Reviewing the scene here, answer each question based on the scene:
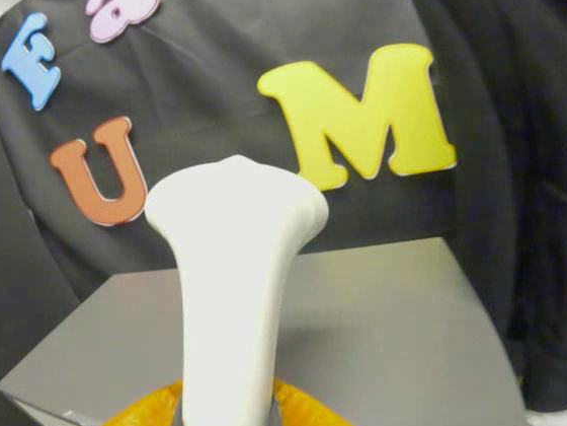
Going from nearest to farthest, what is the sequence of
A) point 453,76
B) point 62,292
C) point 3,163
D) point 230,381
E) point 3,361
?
point 230,381, point 453,76, point 3,361, point 3,163, point 62,292

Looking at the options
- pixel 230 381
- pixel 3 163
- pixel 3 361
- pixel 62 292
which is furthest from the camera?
pixel 62 292

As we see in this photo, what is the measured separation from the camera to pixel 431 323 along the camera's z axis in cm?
25.8

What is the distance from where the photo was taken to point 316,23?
21.50 inches

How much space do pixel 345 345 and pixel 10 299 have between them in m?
0.856

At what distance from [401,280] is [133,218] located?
2.202 feet

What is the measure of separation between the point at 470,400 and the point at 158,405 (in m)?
0.205

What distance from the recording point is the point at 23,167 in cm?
67.7

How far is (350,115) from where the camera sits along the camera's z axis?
601 mm

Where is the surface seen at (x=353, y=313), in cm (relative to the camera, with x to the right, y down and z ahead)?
(7.1, 10.8, 29.7)

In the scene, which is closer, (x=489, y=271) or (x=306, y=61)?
(x=489, y=271)

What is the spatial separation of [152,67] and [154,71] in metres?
0.013

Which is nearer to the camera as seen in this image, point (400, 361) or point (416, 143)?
point (400, 361)

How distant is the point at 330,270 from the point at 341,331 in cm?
12.4

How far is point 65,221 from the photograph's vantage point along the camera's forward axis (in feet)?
2.454

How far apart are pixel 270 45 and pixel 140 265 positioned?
70.9 cm

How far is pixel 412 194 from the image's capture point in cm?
64.6

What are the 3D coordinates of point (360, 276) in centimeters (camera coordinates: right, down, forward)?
(9.1, 8.0, 36.2)

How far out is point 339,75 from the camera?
0.580 meters

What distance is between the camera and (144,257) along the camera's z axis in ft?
2.653

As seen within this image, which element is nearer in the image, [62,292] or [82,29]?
[82,29]

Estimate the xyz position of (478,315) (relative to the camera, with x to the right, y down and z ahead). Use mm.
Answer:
(185, 98, 248)

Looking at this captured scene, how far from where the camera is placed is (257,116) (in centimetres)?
64.2
